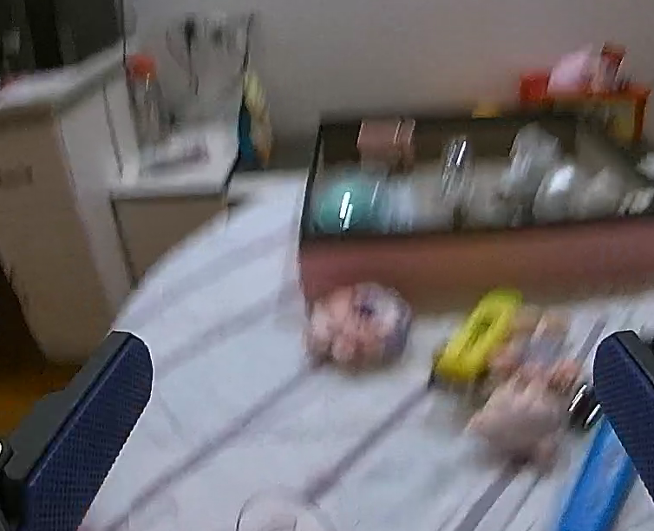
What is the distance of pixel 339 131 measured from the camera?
1.728 ft

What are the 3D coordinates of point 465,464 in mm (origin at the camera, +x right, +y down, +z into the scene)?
(65, 99, 244)

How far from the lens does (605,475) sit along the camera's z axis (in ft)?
0.69

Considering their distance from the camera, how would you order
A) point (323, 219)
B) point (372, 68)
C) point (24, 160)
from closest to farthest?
point (323, 219) < point (24, 160) < point (372, 68)

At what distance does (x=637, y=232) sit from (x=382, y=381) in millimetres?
205

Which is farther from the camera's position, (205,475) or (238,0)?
(238,0)

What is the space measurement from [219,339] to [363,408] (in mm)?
108

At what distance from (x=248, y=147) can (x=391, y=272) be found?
1070 mm

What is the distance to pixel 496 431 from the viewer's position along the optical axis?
242 millimetres

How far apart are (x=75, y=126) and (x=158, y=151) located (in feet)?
1.04

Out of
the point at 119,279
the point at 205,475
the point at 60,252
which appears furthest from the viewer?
the point at 119,279

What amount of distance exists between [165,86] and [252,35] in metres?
0.30

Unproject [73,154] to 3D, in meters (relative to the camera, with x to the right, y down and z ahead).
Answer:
(-0.556, -0.221, 1.053)

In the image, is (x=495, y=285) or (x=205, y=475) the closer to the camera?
(x=205, y=475)

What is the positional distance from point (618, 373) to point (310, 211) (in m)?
0.28

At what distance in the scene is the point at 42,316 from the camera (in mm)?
1261

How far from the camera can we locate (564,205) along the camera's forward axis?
15.20 inches

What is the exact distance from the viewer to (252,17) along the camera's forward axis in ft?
4.37

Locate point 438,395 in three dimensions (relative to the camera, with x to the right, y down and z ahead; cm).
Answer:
(6.0, 7.3, 28.5)

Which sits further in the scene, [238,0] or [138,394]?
[238,0]

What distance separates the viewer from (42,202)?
106.9cm

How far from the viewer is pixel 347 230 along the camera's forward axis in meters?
0.34

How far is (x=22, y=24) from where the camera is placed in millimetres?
1032
